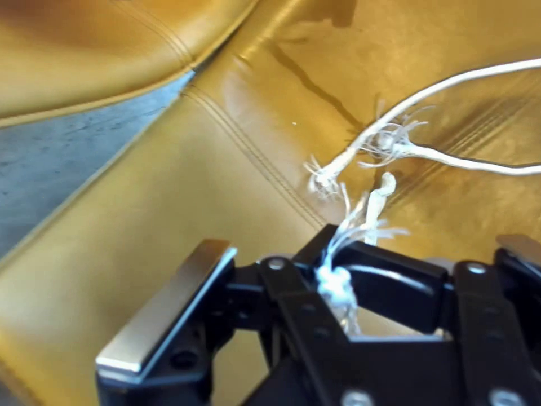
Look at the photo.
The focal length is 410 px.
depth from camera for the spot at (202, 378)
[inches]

3.4 inches

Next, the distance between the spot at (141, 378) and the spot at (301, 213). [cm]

31.7 centimeters

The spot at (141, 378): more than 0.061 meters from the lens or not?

Yes

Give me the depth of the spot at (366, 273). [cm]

14.0 centimeters

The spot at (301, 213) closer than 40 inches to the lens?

Yes

